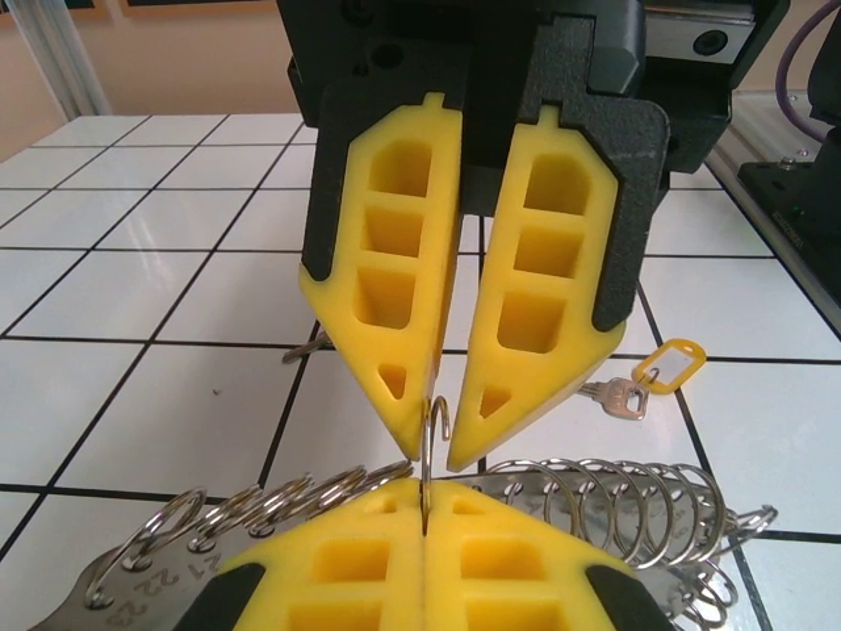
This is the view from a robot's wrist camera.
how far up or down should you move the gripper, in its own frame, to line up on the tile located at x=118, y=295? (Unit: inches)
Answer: down 2.8 inches
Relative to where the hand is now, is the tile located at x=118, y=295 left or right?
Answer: left
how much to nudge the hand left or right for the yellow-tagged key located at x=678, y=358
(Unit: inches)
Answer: right 5.5 inches
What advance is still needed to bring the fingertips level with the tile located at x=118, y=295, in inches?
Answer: 10.0 inches
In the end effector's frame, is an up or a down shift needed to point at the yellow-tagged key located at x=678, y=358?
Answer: down
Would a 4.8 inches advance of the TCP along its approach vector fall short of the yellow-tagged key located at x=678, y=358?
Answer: yes
